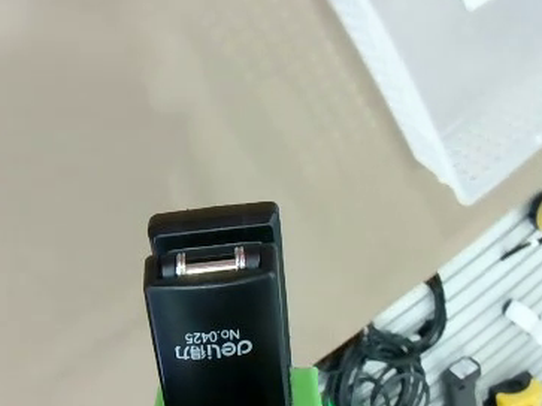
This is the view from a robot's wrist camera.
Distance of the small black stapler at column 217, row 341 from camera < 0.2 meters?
Yes
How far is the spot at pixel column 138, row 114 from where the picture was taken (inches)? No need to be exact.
14 inches
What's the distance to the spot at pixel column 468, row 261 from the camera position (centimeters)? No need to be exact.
67 centimeters
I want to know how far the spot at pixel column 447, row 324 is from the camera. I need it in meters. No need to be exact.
0.69 meters
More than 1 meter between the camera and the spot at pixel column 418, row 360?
No
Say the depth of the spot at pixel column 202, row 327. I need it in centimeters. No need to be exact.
10 centimeters
